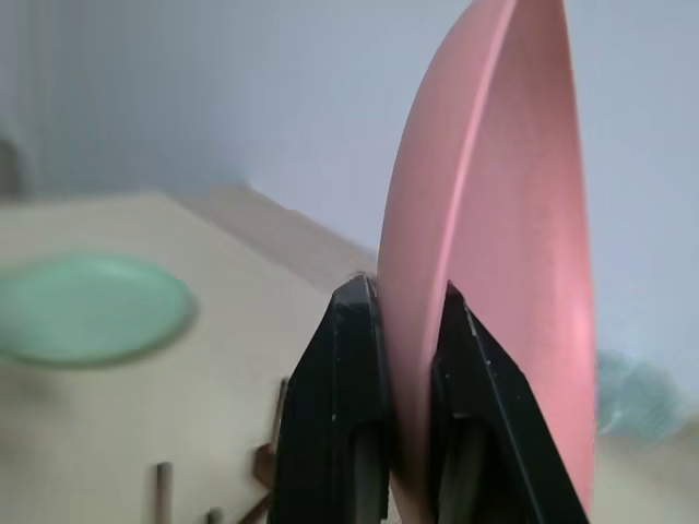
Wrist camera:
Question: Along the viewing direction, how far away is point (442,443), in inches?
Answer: 2 in

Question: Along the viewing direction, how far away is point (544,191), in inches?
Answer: 7 in

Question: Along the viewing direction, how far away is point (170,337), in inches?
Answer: 17 in

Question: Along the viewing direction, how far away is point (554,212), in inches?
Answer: 7 in

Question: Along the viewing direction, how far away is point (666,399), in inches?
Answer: 19 in

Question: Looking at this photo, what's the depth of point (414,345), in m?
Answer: 0.06 m

